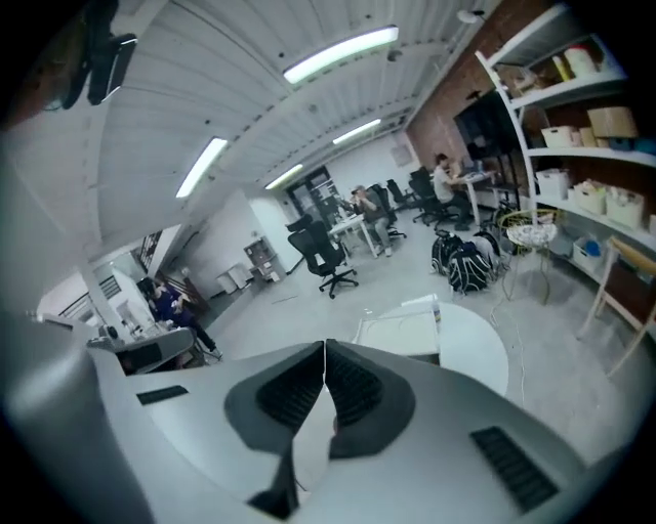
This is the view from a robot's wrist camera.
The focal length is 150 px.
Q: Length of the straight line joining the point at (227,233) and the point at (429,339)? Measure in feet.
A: Around 15.6 feet
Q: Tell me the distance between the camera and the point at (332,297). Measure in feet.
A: Around 6.9 feet
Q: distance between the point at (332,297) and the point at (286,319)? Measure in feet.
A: Around 2.5 feet
